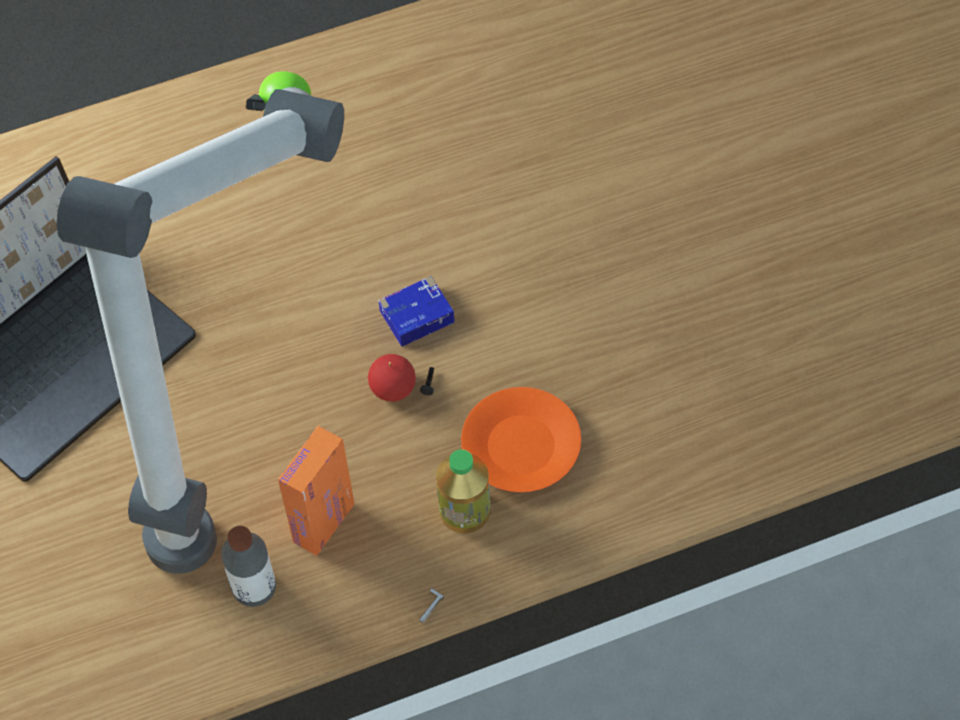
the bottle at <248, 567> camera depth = 2.57 m
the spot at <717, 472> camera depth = 2.75 m
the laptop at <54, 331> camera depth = 2.88 m
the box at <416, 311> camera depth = 2.85 m
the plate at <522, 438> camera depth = 2.78 m
